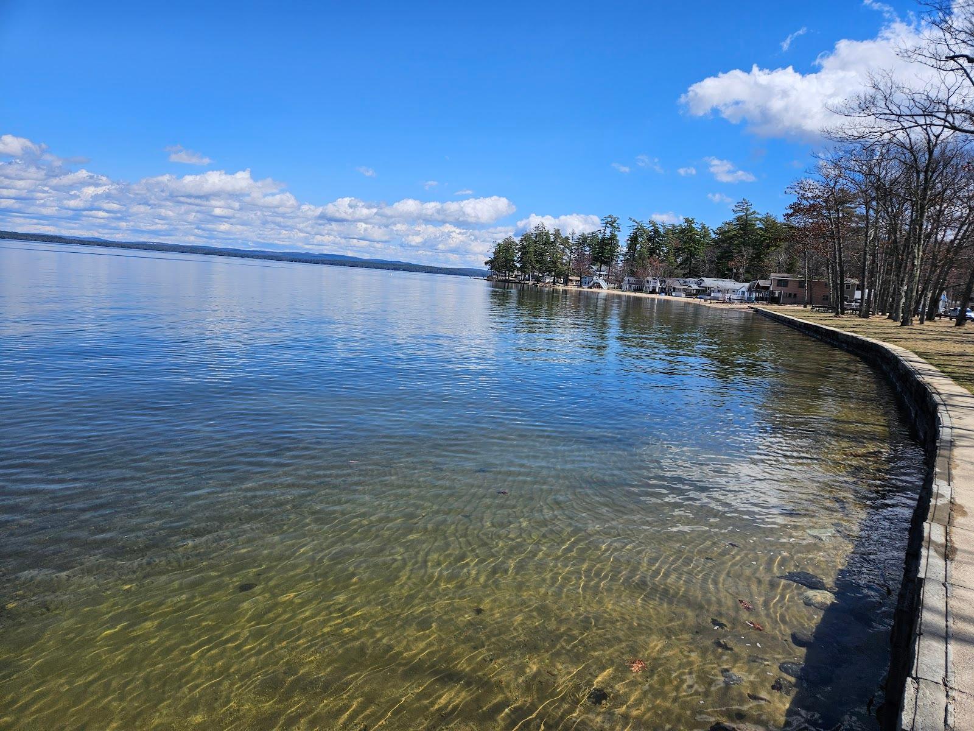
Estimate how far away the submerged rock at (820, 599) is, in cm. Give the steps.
Endpoints: (803, 593), (835, 601)
Physical size ≈ 33.0 cm
Size in the image = √((835 − 803)² + (601 − 593)²) = 33 px
Focal length ≈ 580 px
Distance from the camera = focal length × physical size ÷ size in the image = 580 × 33.0 ÷ 33 = 580.0 cm
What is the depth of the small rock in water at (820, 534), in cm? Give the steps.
Endpoints: (806, 532), (835, 532)
Physical size ≈ 37.5 cm
Size in the image = 835 − 806 = 29 px
Distance from the camera = focal length × physical size ÷ size in the image = 580 × 37.5 ÷ 29 = 750.0 cm
